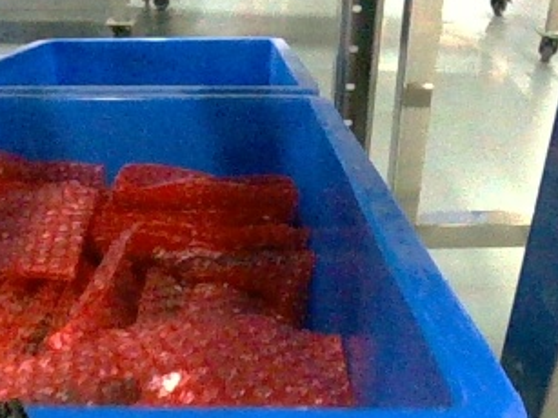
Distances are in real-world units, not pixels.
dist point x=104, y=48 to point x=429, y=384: 94 centimetres.
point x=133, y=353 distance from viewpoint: 32 centimetres.
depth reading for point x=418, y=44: 88 centimetres.
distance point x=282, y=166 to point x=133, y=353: 31 centimetres.
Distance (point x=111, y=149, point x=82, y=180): 5 centimetres.
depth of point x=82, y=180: 57 centimetres.
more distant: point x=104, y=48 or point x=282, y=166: Point x=104, y=48.
